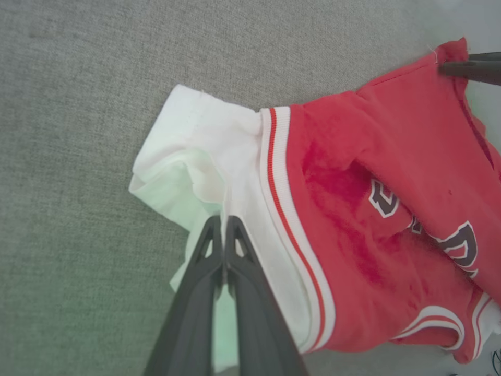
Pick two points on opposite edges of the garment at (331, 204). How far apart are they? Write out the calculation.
Real size ≈ 13.5 cm
Endpoints: (318, 99), (350, 351)
Size in the image = √((350 - 318)² + (351 - 99)²) = 254 px
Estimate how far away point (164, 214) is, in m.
0.120
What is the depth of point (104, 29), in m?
0.118
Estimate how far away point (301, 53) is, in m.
0.160
